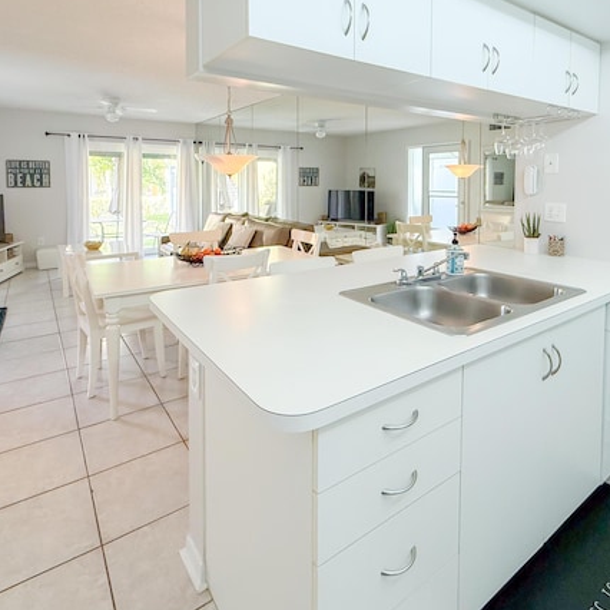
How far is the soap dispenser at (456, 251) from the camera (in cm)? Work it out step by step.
Opposite edges: (456, 232), (456, 275)
Physical size ~ 19.2 cm
Size in pixels = 275 - 232 = 43 px
Focal length ~ 470 px
Depth = focal length * physical size / size in pixels = 470 * 19.2 / 43 = 209.9 cm
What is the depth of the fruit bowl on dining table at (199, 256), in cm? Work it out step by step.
Opposite edges: (176, 257), (223, 253)
Physical size ~ 34.1 cm
Size in pixels = sqrt((223 - 176)**2 + (257 - 253)**2) = 47 px
Depth = focal length * physical size / size in pixels = 470 * 34.1 / 47 = 341.0 cm
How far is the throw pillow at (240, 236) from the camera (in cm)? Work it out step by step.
Opposite edges: (225, 247), (255, 228)
Physical size ~ 45.1 cm
Size in pixels = sqrt((255 - 225)**2 + (247 - 228)**2) = 36 px
Depth = focal length * physical size / size in pixels = 470 * 45.1 / 36 = 588.8 cm
